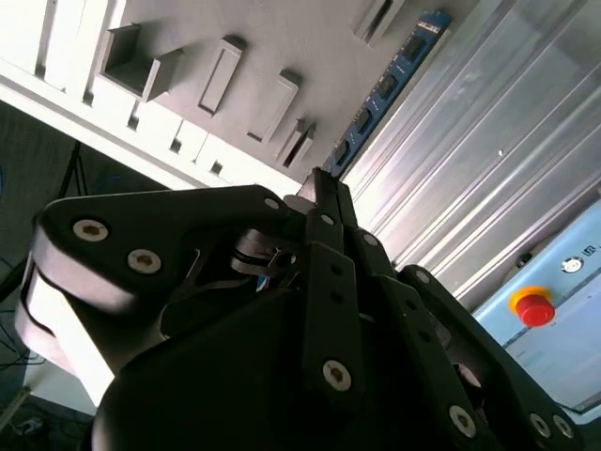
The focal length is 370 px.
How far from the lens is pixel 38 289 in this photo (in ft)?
0.255

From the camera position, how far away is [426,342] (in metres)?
0.086

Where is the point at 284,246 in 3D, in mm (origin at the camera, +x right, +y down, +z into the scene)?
(-5, 8, 116)

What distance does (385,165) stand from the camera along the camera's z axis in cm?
32.0

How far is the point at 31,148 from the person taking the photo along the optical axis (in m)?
1.251

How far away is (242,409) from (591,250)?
35.5 centimetres

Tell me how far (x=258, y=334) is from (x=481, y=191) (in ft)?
1.003

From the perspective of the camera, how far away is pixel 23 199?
1.383m

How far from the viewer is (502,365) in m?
0.097

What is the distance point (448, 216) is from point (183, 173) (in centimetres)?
24.6

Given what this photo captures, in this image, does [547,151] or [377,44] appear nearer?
[377,44]

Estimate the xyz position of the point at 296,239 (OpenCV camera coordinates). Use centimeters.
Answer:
(-0.1, 0.5, 11.8)

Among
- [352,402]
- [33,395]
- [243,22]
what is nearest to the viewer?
[352,402]

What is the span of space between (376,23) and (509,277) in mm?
259

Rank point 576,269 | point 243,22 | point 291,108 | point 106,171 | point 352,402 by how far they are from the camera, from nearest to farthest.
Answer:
point 352,402 → point 243,22 → point 291,108 → point 576,269 → point 106,171

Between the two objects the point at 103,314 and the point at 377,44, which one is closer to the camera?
the point at 103,314

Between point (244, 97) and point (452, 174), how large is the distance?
185mm

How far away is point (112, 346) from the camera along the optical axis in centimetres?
6.9

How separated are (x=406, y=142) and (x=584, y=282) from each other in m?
0.206

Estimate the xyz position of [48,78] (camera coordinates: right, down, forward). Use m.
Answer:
(-0.205, -0.118, 0.301)

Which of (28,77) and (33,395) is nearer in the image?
(28,77)

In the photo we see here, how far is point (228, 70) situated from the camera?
0.272 m

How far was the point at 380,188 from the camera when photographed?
331 mm
